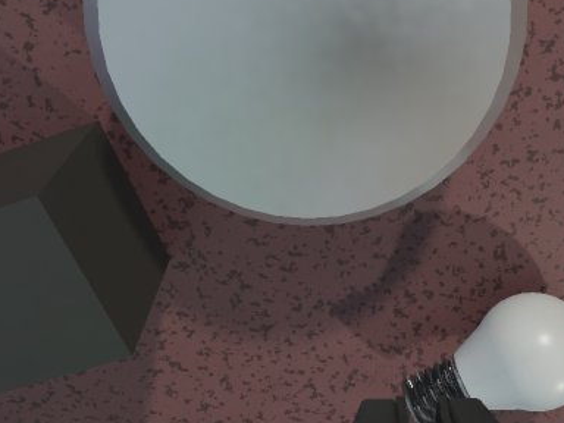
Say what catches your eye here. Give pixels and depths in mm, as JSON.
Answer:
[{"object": "bulb", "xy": [510, 360], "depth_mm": 180}, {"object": "can", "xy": [306, 71], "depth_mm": 141}, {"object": "cube", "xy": [25, 265], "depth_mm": 158}]

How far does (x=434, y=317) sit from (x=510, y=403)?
0.109 feet

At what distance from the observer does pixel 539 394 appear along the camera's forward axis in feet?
0.588

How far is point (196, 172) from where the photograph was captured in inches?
6.03

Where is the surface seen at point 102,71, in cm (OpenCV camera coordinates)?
(-3.5, -2.7, 14.6)

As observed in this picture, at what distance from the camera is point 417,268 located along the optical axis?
20.1 cm

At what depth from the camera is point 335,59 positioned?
140 mm

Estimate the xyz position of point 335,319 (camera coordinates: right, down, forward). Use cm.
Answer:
(1.5, 3.1, 21.1)

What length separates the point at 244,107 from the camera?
0.146 metres

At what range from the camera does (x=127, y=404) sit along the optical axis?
0.230m

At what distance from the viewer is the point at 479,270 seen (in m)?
0.200

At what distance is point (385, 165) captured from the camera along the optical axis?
14.9 centimetres
